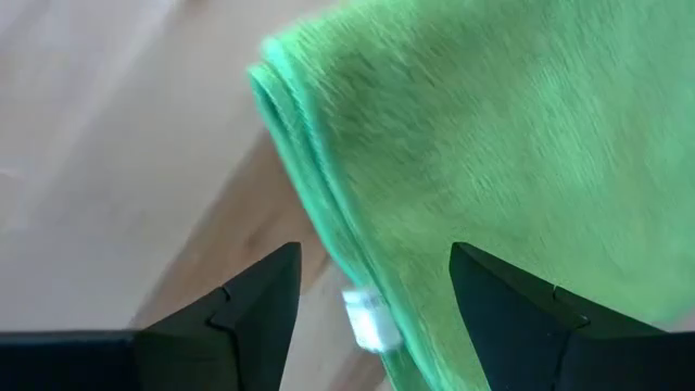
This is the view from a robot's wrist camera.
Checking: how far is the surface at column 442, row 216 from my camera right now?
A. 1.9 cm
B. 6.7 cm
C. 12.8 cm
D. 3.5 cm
C
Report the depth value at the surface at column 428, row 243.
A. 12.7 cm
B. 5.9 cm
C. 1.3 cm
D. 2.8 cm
A
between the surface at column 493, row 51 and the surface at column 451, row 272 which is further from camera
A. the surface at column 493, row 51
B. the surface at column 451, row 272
A
